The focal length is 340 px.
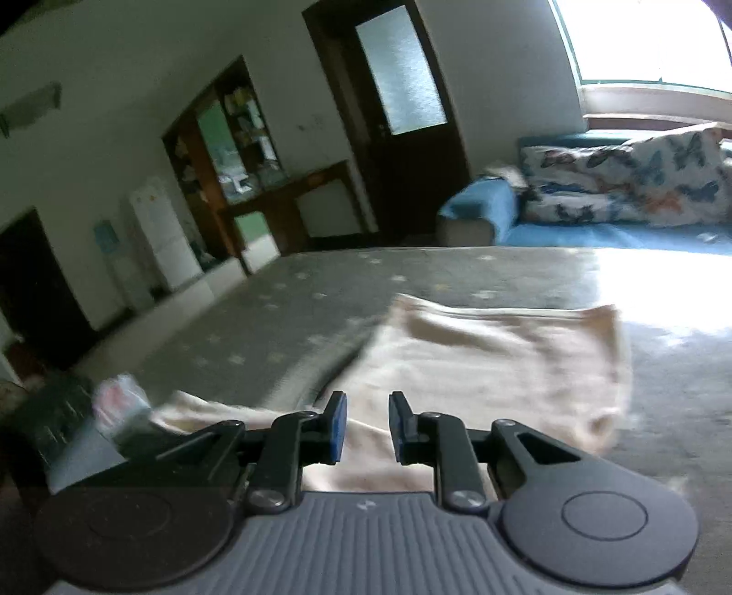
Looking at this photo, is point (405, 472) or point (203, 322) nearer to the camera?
point (405, 472)

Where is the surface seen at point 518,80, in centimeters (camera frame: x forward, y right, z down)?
(141.1, 82.7, -131.3)

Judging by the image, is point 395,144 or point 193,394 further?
point 395,144

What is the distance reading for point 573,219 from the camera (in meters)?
1.277

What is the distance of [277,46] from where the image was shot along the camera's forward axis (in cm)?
203.6

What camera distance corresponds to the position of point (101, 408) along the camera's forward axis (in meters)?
0.394

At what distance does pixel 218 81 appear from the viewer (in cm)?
253.3

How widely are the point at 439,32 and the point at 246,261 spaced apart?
2229mm

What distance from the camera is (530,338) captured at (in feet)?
1.085

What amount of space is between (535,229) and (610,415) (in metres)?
1.321

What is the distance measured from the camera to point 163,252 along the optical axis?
3.375 metres

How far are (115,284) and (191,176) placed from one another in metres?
1.671

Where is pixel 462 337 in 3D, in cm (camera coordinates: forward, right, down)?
(36.8, 10.3, 2.2)

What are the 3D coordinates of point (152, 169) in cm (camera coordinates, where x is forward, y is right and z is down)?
(339.9, -278.2, -189.6)

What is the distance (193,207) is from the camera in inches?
155.10

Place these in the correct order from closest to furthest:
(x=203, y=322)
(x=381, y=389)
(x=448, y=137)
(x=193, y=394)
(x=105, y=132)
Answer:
(x=381, y=389) → (x=193, y=394) → (x=203, y=322) → (x=448, y=137) → (x=105, y=132)

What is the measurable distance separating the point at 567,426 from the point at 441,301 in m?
0.260

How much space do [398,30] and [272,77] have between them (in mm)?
1100

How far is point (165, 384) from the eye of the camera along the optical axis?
1.633ft

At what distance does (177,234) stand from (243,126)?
1.512m

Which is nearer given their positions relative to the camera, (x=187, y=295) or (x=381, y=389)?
(x=381, y=389)

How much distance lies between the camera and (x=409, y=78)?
2.112 meters

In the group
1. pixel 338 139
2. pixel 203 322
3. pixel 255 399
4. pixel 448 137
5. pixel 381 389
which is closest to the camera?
pixel 381 389
